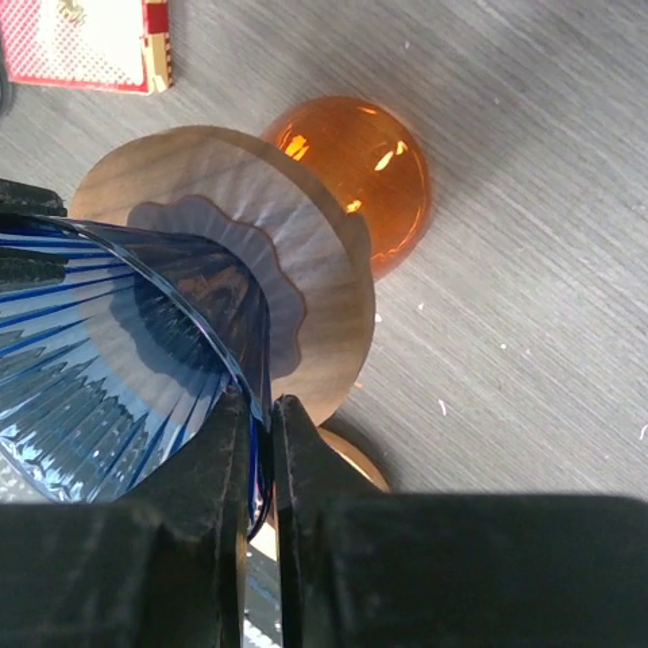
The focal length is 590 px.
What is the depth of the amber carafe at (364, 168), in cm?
27.0
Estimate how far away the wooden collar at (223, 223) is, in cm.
16.4
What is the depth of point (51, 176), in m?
0.357
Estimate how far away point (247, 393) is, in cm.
11.5
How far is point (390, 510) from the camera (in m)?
0.034
